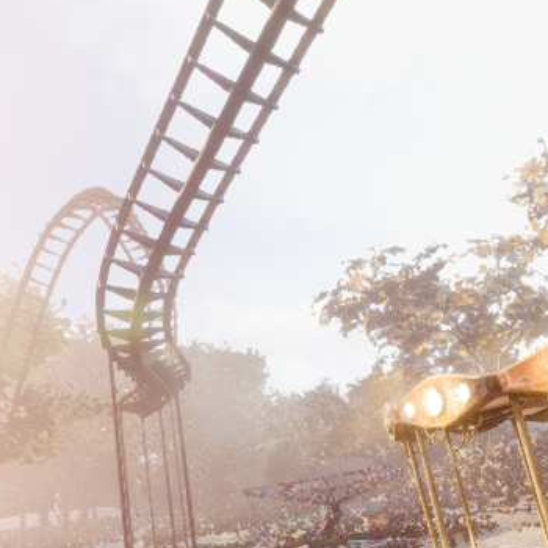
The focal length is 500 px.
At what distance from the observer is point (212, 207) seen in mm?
14377

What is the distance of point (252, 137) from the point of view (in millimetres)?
13374

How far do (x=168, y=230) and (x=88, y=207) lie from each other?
59.8ft

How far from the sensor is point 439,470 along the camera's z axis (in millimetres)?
56756

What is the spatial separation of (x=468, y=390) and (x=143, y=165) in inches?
388

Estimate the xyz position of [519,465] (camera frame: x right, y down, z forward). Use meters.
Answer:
(22.81, 18.11, 44.87)

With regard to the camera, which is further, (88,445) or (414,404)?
(88,445)

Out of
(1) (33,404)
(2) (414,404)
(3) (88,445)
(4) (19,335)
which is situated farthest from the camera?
(3) (88,445)

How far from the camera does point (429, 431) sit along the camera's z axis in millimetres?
10370

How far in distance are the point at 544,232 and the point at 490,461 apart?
82.7 ft

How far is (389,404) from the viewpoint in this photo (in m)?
8.06

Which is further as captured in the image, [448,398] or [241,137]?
[241,137]

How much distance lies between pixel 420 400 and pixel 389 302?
46.1m

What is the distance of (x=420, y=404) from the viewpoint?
6.83m

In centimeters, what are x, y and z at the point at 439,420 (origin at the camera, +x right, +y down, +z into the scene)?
(219, 198, 646)

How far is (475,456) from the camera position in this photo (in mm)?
52641

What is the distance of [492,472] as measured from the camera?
4623 centimetres

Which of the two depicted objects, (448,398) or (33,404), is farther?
(33,404)

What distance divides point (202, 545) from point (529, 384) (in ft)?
114

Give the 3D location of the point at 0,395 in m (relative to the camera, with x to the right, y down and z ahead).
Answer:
(-15.85, 7.17, 27.82)

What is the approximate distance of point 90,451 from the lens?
72.9 meters

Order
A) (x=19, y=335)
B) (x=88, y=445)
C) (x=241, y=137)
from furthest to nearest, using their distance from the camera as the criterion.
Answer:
(x=88, y=445) → (x=19, y=335) → (x=241, y=137)

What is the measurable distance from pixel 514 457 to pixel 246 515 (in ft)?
93.5
